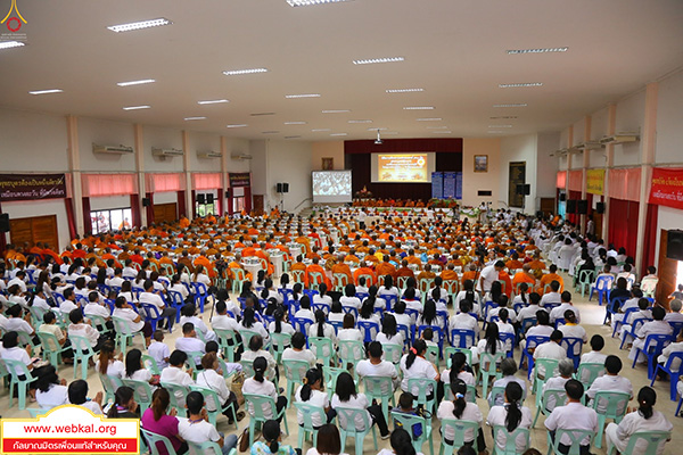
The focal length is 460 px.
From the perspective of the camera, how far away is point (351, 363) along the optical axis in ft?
22.2

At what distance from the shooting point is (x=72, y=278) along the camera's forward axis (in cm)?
960

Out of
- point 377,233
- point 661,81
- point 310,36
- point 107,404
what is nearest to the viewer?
point 107,404

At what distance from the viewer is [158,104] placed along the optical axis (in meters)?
13.8

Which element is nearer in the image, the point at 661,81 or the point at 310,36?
the point at 310,36

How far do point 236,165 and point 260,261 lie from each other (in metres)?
16.9

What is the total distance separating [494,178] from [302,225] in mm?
16705

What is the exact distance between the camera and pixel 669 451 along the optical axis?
5.03 m

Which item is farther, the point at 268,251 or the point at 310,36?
the point at 268,251

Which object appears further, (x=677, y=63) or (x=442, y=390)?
(x=677, y=63)

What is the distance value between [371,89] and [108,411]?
9504mm

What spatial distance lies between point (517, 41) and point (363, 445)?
6450 millimetres

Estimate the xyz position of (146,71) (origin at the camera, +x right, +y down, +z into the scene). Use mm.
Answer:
(-3915, -3139, 9125)

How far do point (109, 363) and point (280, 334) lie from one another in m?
2.23

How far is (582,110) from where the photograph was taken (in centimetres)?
1625

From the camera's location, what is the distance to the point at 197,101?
13398mm

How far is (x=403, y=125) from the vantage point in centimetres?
2148

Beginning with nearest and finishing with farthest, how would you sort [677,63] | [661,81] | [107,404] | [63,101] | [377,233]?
1. [107,404]
2. [677,63]
3. [661,81]
4. [63,101]
5. [377,233]

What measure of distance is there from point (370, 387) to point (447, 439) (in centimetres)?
115

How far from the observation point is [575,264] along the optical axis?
12.9 meters

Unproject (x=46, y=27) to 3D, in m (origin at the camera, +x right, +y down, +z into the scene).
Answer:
(-4.09, -2.77, 6.30)

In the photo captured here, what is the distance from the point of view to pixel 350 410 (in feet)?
14.6

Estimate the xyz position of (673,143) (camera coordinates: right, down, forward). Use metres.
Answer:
(7.01, -1.77, 9.61)
